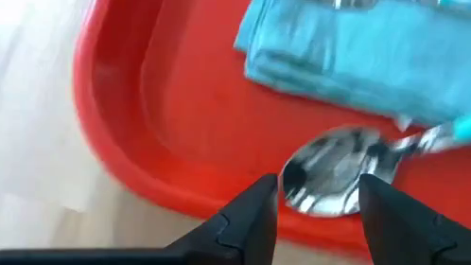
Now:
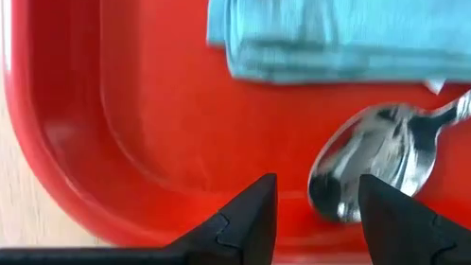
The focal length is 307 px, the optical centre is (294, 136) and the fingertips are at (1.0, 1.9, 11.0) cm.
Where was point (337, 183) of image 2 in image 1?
[305, 173]
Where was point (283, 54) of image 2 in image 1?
[289, 68]
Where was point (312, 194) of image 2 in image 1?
[284, 181]
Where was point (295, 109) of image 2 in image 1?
[287, 113]
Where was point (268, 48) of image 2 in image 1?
[278, 61]
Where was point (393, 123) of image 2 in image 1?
[361, 142]
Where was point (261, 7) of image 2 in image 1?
[280, 30]
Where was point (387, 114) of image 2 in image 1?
[357, 134]
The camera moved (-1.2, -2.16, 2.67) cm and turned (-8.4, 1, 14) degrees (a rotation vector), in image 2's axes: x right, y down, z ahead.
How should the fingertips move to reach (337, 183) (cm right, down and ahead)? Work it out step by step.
Match in image 1: (305, 173)
Lens distortion: small
Corrected for the turn = (305, 173) rotated by (8.4, -1, -14) degrees = (303, 125)
Shift in y = 125 - 183 = -58 px
Pixels from centre = 125 - 136 = -11 px
Depth = (focal length · move down - pixels from centre · move ahead) / shift = (307 · (-2.16) - (-11) · 2.67) / (-58) = (-663.12 - (-29.37)) / (-58) = -633.75 / (-58) = 10.9 cm
Right of the camera = (x - centre x) · depth / focal length = (337 - 294) · 10.9 / 307 = 1.5 cm
Down from the camera = (y - centre y) · depth / focal length = (183 - 136) · 10.9 / 307 = 1.7 cm
From the fingertips = (right, down, depth) - fingertips = (1.5, 1.7, 10.9) - (1.0, 1.9, 11.0) = (0.5, -0.2, -0.1) cm
Is that point where the fingertips would close? yes
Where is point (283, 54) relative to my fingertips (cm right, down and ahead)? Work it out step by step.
Match in image 1: (289, 68)
Lens distortion: small
Corrected for the turn = (289, 68) rotated by (8.4, -1, -14) degrees = (261, 23)
Shift in y = 23 - 54 = -31 px
Pixels from centre = 23 - 136 = -113 px
Depth = (focal length · move down - pixels from centre · move ahead) / shift = (307 · (-2.16) - (-113) · 2.67) / (-31) = (-663.12 - (-301.71)) / (-31) = -361.41 / (-31) = 11.7 cm
Right of the camera = (x - centre x) · depth / focal length = (283 - 294) · 11.7 / 307 = -0.4 cm
Down from the camera = (y - centre y) · depth / focal length = (54 - 136) · 11.7 / 307 = -3.1 cm
From the fingertips = (right, down, depth) - fingertips = (-0.4, -3.1, 11.7) - (1.0, 1.9, 11.0) = (-1.4, -5.0, 0.7) cm
Is that point where the fingertips would close? no
